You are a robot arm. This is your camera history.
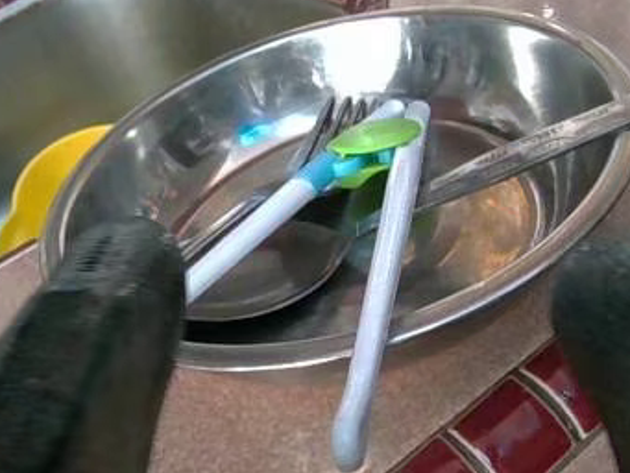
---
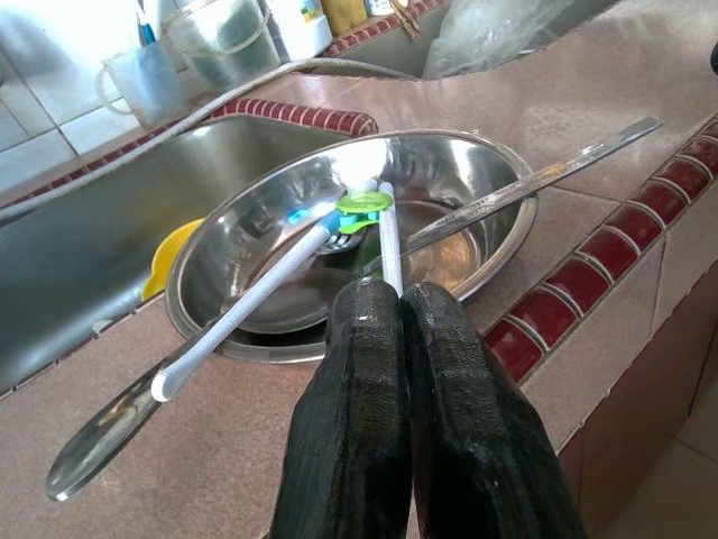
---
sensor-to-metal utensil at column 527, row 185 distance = 16.0 cm.
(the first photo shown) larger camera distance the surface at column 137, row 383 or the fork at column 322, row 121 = The fork at column 322, row 121.
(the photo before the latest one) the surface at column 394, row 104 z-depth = 22.9 cm.
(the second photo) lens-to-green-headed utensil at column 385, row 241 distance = 17.3 cm.
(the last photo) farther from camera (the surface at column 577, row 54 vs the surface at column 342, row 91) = The surface at column 342, row 91.
